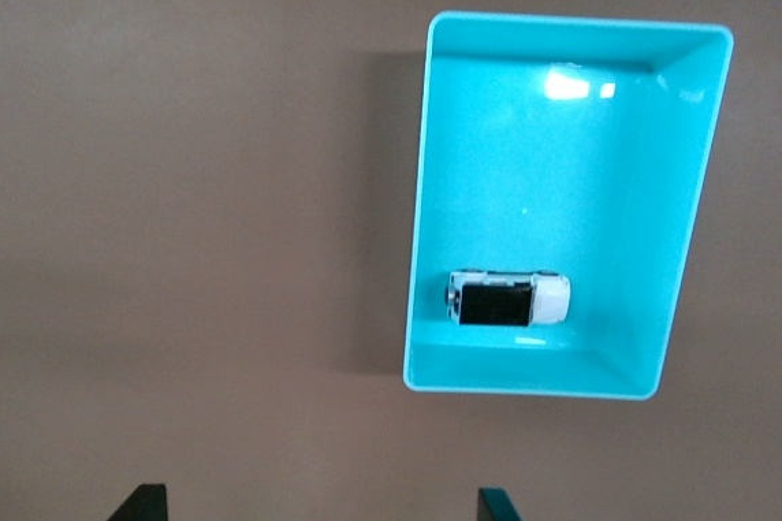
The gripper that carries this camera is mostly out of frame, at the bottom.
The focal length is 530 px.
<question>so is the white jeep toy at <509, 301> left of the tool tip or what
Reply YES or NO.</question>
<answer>NO.</answer>
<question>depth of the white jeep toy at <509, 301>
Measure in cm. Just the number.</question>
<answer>51.6</answer>
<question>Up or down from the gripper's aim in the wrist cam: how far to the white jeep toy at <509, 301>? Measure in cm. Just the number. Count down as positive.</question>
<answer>-2.4</answer>
